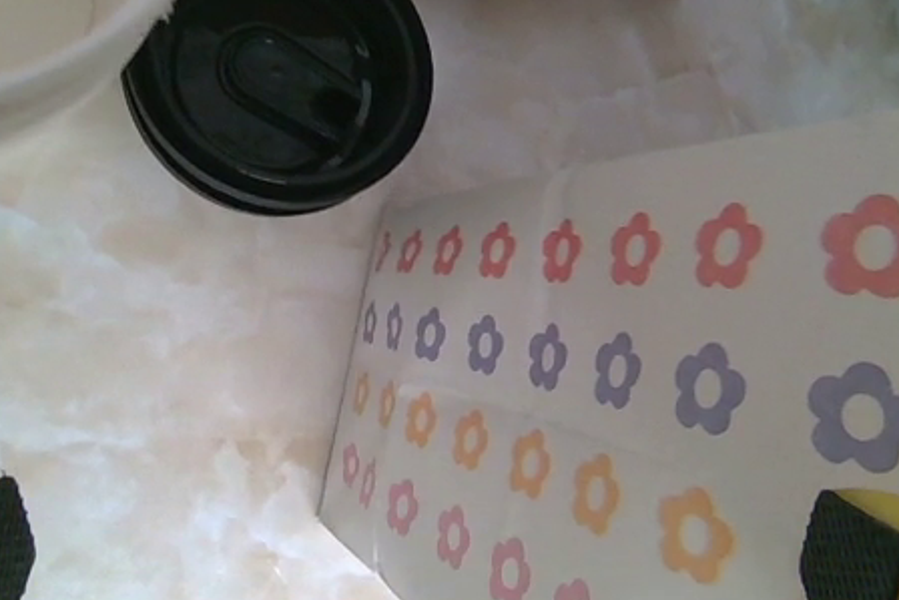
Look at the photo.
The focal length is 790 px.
Query: Would the takeout coffee @ (277,59) be on the left or right hand side of a person facing the camera head-on?
A. left
B. right
Result: B. right
Query: Rotating the image by a half turn, which half holds the takeout coffee @ (277,59), right or left?
A. right
B. left
Result: A. right
